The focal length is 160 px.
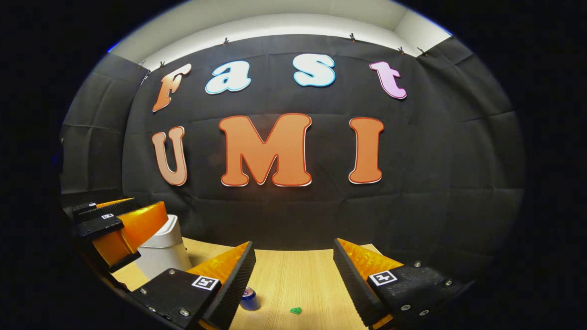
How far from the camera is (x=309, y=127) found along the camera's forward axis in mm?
567

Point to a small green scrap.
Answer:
(295,310)

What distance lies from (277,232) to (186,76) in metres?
1.026

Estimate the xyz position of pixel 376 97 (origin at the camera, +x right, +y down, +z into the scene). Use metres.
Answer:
(0.363, -0.340, 0.571)

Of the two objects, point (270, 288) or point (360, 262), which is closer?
point (360, 262)

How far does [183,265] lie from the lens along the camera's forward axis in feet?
0.977

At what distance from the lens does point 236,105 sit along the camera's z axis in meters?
0.572

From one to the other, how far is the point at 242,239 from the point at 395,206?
0.723m

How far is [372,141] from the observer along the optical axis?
575mm

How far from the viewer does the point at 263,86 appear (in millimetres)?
572

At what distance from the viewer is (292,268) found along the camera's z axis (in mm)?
496

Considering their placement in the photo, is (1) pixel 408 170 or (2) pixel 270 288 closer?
(2) pixel 270 288

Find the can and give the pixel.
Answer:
(249, 298)

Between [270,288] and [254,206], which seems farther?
[254,206]

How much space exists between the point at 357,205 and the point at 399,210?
0.807 ft

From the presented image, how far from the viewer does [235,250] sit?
0.368 feet

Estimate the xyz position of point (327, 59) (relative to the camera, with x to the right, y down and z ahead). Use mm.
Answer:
(164, -558, 568)

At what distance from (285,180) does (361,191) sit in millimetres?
308

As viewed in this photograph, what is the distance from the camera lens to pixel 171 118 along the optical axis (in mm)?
581

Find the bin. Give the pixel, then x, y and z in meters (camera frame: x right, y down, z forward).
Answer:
(164,247), at (-0.350, 0.251, 0.262)
